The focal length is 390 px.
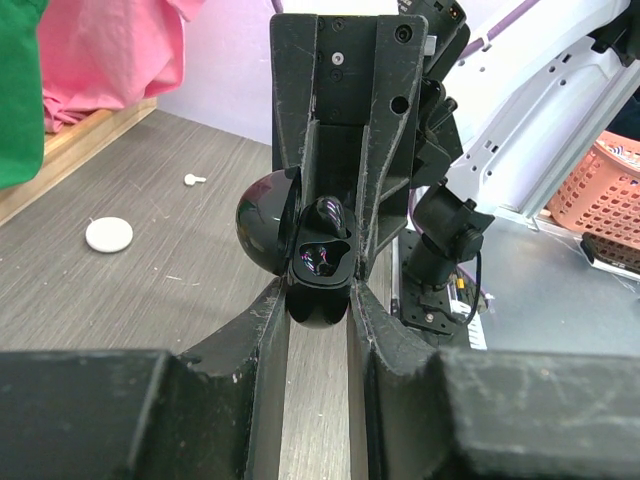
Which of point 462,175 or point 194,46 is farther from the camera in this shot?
point 194,46

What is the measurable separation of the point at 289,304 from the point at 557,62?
0.39m

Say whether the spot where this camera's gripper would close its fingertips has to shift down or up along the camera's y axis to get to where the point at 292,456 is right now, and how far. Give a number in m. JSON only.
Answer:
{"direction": "down", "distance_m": 0.171}

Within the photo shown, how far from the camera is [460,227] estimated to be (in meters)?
0.46

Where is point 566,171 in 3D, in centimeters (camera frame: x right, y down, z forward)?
(45.7, -13.0, 72.0)

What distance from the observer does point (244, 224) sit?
112 mm

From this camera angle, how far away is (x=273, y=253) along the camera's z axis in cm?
11.1

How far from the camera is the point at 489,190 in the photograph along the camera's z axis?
17.33 inches

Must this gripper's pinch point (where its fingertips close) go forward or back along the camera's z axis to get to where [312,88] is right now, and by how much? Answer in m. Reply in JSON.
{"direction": "forward", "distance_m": 0.025}

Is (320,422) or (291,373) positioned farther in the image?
(291,373)

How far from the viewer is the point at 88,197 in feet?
1.67

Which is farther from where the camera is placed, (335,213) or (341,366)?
(341,366)

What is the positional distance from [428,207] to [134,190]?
15.72 inches

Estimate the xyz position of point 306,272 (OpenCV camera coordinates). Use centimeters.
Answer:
(-0.4, 0.9, 11.2)

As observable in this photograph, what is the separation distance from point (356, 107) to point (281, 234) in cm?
10.2

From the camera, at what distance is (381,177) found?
0.16 metres

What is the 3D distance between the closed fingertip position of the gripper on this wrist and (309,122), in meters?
0.07

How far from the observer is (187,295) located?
17.26 inches

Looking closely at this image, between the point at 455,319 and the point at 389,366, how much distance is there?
0.48 meters

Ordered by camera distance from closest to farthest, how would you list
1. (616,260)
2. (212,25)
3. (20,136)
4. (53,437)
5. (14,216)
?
(53,437), (20,136), (14,216), (212,25), (616,260)

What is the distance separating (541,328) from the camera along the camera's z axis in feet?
1.82

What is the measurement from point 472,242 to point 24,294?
0.48 metres

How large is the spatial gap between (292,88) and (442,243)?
1.148 feet

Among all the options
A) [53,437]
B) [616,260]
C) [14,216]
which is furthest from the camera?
[616,260]

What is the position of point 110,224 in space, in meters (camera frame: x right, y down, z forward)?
(-0.250, -0.021, 0.464)

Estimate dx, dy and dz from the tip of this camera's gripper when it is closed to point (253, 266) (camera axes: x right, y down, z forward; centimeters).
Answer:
(-8.3, 1.5, 35.0)

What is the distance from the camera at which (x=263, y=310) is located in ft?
0.35
